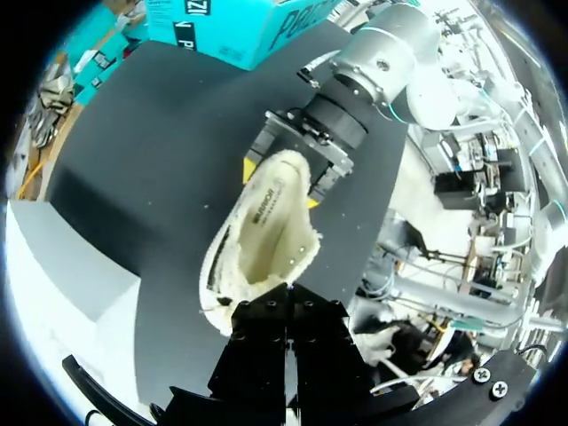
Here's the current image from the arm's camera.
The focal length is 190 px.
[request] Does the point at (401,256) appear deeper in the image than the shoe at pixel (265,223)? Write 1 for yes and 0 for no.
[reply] 1
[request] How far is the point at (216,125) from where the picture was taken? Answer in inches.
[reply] 9.6 inches
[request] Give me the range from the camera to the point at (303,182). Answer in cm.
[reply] 24.4 centimetres
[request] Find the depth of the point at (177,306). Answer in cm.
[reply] 22.7 centimetres
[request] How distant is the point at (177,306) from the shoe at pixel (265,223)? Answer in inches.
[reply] 7.5 inches
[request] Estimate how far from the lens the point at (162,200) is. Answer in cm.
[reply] 22.0 centimetres
